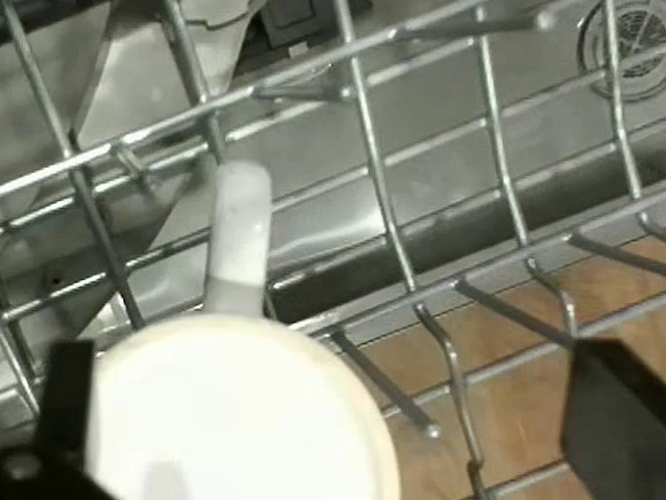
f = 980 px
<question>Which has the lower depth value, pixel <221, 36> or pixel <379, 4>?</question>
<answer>pixel <221, 36></answer>
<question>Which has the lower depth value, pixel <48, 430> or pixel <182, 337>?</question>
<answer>pixel <48, 430></answer>
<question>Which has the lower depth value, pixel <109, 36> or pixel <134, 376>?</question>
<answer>pixel <134, 376></answer>
